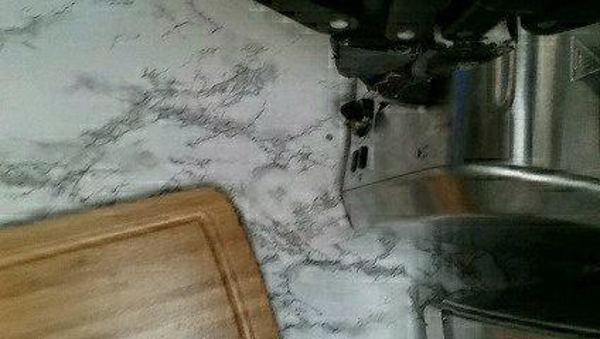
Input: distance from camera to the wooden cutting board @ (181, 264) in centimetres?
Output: 30.5 cm
